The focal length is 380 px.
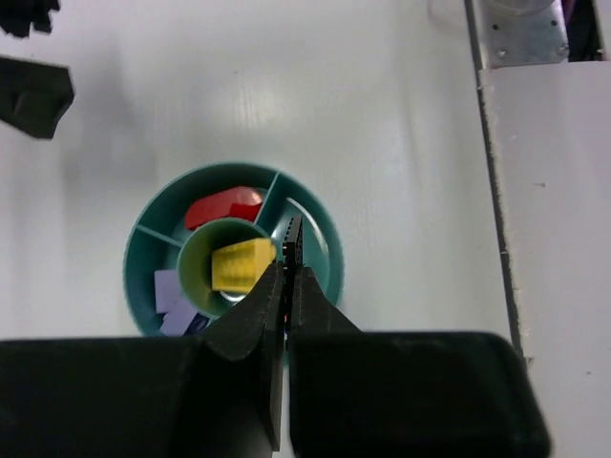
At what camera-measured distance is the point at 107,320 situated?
33.4 cm

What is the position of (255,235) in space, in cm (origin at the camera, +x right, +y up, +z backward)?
(-3.4, -0.4, -23.8)

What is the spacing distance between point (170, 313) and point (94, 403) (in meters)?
0.26

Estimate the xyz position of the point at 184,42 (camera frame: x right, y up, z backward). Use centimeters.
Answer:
(-12.3, 18.4, -36.6)

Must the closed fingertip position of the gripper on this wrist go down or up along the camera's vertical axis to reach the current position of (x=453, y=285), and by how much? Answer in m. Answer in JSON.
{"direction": "down", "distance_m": 0.034}

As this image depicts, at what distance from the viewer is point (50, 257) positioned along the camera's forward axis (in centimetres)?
33.9

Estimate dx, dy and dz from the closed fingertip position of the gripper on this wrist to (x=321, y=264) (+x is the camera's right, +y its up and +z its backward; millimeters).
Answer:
(16, -8, -131)

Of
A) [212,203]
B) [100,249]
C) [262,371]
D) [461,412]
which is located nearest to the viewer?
[461,412]

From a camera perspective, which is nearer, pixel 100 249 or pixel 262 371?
pixel 262 371

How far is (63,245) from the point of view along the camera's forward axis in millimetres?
341

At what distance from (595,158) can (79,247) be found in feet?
1.63

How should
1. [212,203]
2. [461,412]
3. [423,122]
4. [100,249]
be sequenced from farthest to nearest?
[423,122]
[100,249]
[212,203]
[461,412]

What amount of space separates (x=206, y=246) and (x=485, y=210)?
261mm

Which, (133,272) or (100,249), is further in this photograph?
(100,249)

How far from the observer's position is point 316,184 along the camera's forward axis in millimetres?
354

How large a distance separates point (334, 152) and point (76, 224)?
24.9cm

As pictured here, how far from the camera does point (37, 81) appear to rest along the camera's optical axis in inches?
8.58

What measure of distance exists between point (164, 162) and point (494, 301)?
335 mm

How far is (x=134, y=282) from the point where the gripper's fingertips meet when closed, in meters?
0.16

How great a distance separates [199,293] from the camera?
244 millimetres

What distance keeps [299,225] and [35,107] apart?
0.667 ft

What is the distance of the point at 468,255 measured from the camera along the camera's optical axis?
0.35 meters

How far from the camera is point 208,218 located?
286mm

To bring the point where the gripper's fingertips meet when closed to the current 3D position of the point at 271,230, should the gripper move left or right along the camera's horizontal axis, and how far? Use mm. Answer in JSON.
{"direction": "left", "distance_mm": 23}

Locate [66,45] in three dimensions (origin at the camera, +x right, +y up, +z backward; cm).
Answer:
(-23.7, 18.0, -36.2)

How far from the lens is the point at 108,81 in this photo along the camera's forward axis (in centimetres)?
35.9
